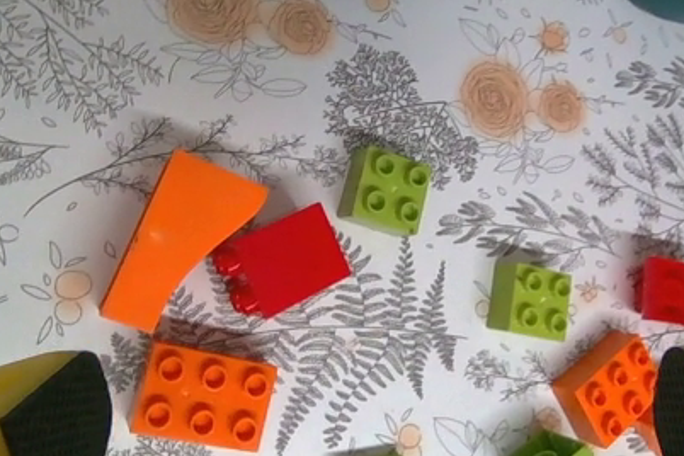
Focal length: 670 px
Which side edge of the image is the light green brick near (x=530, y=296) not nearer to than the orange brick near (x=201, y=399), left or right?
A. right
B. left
B
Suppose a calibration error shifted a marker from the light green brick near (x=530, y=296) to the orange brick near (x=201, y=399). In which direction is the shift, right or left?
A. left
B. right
A
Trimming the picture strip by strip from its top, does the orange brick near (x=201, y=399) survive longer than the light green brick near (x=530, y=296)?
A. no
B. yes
B
